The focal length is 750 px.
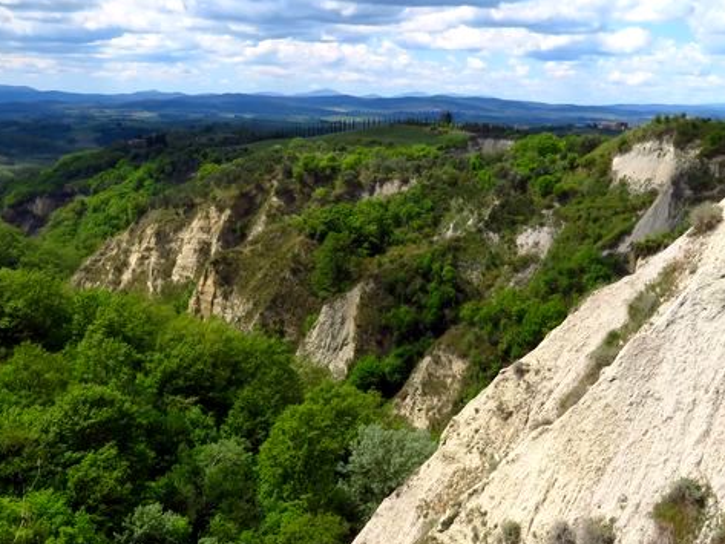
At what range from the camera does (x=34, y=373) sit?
3000cm

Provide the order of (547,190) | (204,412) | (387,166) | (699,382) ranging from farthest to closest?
1. (387,166)
2. (547,190)
3. (204,412)
4. (699,382)

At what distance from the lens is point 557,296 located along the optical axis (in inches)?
1534

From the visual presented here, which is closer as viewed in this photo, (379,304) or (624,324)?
(624,324)

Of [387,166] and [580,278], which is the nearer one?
[580,278]

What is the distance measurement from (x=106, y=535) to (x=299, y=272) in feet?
105

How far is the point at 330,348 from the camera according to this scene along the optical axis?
48096 mm

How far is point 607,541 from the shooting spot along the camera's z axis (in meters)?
14.4

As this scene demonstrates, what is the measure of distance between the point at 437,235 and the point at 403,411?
66.4ft

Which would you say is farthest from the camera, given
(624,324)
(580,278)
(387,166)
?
(387,166)

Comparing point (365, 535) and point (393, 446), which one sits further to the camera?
point (393, 446)

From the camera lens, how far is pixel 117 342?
31998 mm

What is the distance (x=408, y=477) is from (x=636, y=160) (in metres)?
38.5

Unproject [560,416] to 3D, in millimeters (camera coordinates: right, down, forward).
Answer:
(4756, 3442, 17584)

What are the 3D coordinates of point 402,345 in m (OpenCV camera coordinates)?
(2.54, 4.40, 45.17)

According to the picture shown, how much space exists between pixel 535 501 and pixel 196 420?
1836cm

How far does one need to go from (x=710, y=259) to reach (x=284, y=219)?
5200 centimetres

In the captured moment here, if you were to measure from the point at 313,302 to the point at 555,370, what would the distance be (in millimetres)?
33055

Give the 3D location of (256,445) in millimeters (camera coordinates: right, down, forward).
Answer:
(-4239, 7196, 32273)

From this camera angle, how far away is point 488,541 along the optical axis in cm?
1625

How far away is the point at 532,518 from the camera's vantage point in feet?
51.8

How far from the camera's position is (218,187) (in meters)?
76.4

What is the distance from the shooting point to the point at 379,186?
7068 centimetres
